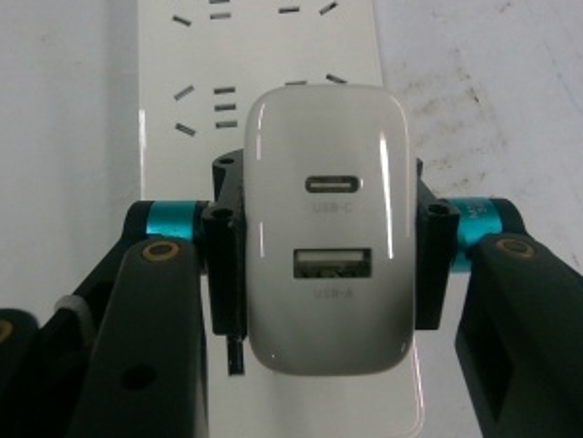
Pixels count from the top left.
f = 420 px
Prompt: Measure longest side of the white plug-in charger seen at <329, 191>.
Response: 62 mm

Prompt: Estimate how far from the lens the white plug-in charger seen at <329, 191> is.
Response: 87 mm

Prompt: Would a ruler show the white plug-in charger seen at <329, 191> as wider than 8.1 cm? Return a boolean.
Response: false

